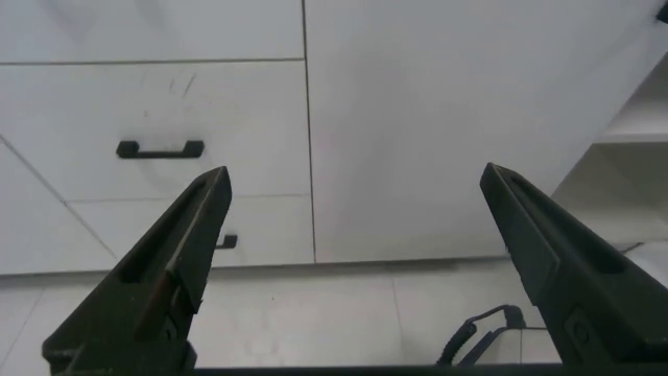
> distance camera the surface at (387, 73)
Roughly is fine.
Around 14 in.
> Could you tell me how far apart the closed door at (449, 115) and the drawers at (157, 115) really are? Roughly is fine.
I get 14 in.
> What's the camera depth reading for the surface at (510, 281)? Roughly is fine.
Depth: 30 in.
